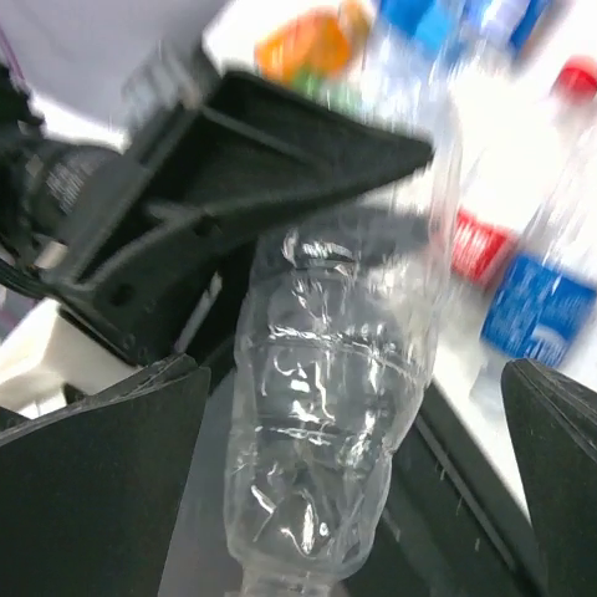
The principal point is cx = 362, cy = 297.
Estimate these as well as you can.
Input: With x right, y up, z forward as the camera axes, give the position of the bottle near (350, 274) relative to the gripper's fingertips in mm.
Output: [-2, 27, 56]
